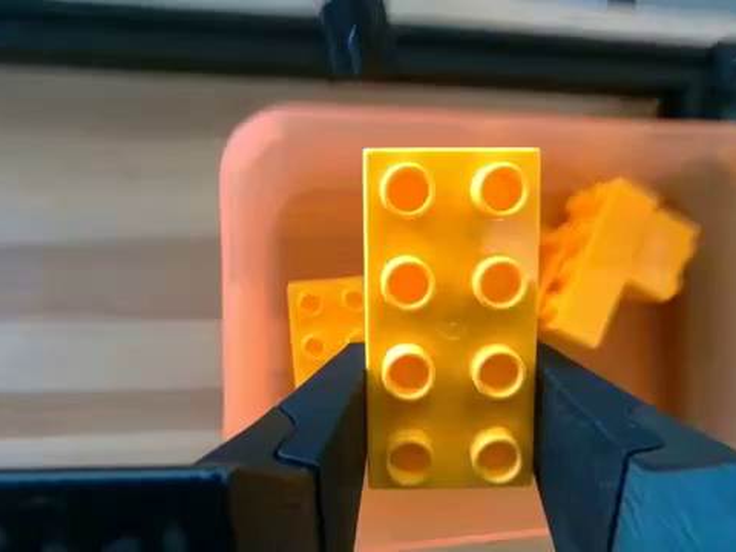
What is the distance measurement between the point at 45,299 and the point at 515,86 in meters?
0.211

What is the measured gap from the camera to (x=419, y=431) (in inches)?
3.51

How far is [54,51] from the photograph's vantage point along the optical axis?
0.623 feet

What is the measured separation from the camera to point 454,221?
8.6 centimetres

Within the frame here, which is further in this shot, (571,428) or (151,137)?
(151,137)

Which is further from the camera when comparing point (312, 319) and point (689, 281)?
point (689, 281)

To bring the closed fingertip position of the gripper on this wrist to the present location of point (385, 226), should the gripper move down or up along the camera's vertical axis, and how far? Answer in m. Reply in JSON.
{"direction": "up", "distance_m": 0.027}

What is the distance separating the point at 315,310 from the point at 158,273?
0.290 feet

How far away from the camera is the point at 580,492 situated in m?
0.071

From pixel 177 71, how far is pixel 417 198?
160 mm

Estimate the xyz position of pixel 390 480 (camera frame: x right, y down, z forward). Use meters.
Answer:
(0.004, 0.037, 0.090)

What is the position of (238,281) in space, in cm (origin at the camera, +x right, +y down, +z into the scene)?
(-3.6, 0.1, 14.1)

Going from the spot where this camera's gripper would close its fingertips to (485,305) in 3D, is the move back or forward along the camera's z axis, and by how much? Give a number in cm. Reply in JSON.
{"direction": "back", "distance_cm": 2.2}

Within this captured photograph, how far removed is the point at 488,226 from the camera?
3.38 inches

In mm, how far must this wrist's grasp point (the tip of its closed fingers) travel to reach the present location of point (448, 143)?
80

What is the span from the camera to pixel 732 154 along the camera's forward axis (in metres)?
0.170

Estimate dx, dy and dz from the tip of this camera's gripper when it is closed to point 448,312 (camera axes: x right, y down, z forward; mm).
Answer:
(-2, -12, -21)

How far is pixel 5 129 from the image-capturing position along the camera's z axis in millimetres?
199

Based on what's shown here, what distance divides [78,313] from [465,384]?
0.172 m

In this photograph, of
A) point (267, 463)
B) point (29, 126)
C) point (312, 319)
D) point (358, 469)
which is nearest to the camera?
point (267, 463)

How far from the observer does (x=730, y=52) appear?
0.673ft

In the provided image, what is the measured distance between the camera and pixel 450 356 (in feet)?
0.289

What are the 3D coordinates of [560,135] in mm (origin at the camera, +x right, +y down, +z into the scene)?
(62, -45, 157)

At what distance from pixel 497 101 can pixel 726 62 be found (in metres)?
0.099

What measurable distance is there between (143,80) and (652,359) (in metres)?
0.251

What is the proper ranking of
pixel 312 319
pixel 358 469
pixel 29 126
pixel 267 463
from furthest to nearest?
1. pixel 29 126
2. pixel 312 319
3. pixel 358 469
4. pixel 267 463

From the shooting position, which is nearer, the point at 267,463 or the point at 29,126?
the point at 267,463
